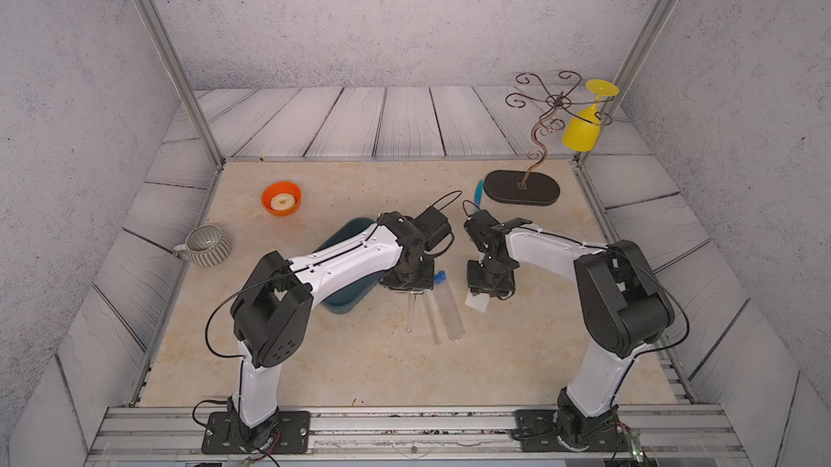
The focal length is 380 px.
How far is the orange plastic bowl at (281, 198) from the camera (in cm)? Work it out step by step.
Edge pixels: (267, 212), (295, 184)
Physical span ≈ 10.8 cm
Span in the image = √((295 - 267)² + (212 - 184)²) = 40 px
Distance from the camera = focal length × physical span / span in the image = 380 × 10.8 / 40 = 102.6 cm
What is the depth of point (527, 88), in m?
1.088
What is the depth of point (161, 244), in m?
0.958
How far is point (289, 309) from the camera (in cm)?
46.7
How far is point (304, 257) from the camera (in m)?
0.526
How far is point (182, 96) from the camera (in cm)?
105.8
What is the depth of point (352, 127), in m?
1.184
